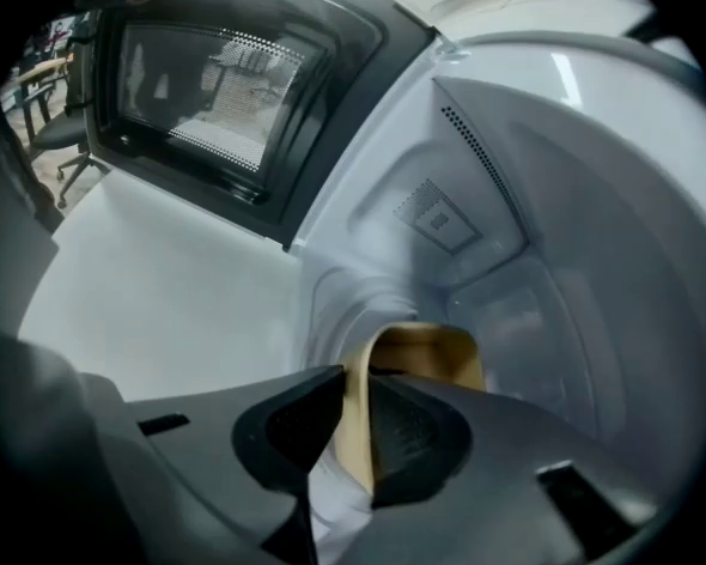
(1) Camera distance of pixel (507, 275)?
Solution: 23.8 cm
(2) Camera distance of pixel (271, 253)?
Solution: 19.7 cm
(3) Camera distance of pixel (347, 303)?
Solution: 19.1 cm
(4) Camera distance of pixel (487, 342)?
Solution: 24.2 cm
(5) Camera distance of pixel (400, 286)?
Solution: 25.0 cm
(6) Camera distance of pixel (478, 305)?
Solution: 27.4 cm
